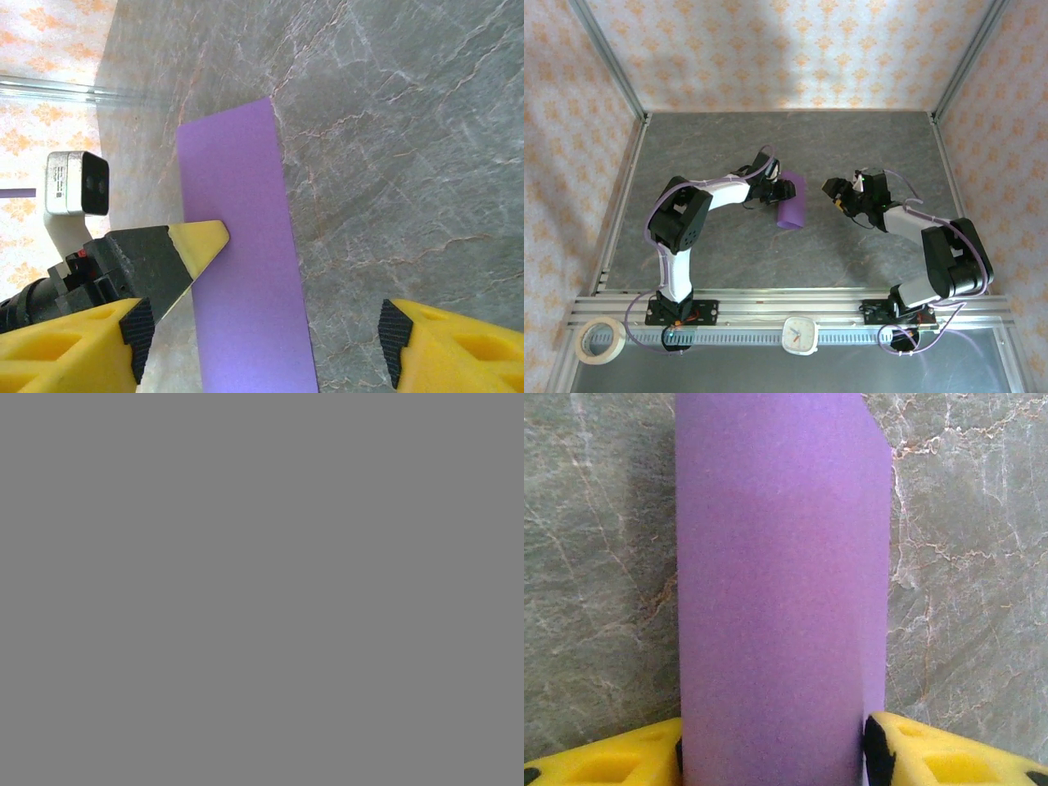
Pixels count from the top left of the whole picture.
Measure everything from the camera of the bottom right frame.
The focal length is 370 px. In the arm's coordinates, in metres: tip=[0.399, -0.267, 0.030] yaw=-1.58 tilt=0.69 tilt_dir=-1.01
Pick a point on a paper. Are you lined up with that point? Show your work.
Paper: at (780, 558)
Spot straight below the gripper: (780, 732)
Gap right in the image ≈ -0.012 m
Gap up in the image ≈ 0.044 m
Image right, in the arm's axes = (cos(yaw), sin(yaw)) = (cos(-1.58), sin(-1.58)) = (-0.009, -1.000)
Image up, in the arm's axes = (-sin(yaw), cos(yaw)) = (1.000, -0.009)
Move = gap right × image right + gap up × image up = -0.012 × (-0.009, -1.000) + 0.044 × (1.000, -0.009) = (0.044, 0.012) m
Goal = tip + move = (0.399, -0.267) + (0.044, 0.012) = (0.443, -0.255) m
Length of the move = √(0.044² + 0.012²) = 0.046 m
Lined up (within 0.02 m)? 0.046 ≥ 0.02, so no
